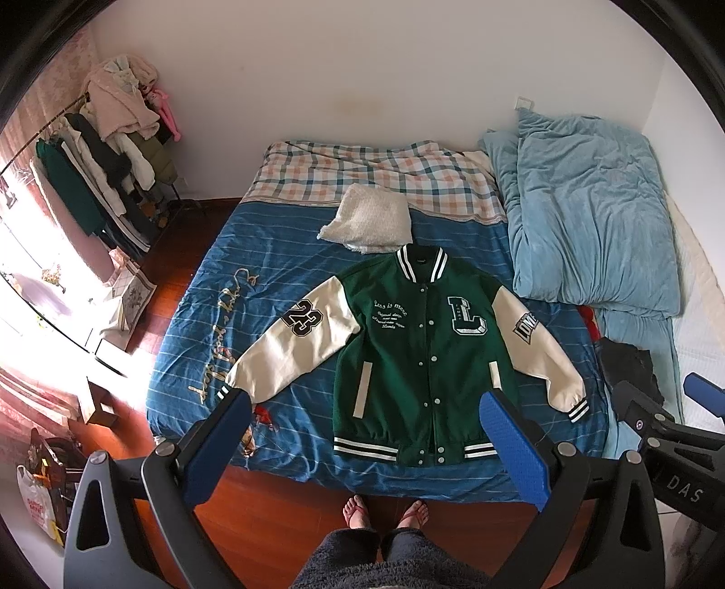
**How far does the green varsity jacket located at column 416, row 354 lie from the point of view of this shot, in centimetres? Round it.**
71 cm

**Looking at this photo, what's the depth of the light blue duvet located at column 589, row 218, in centimetres? Round it.**
69 cm

**How far would I have to move to get from the white folded towel located at column 368, row 222 to the green varsity jacket located at column 416, row 354 in a straight line, in centimetres? Round it.**
44 cm

**What is the distance between the camera and the surface at column 194, row 121, in centimetres? Round it.**
113 cm

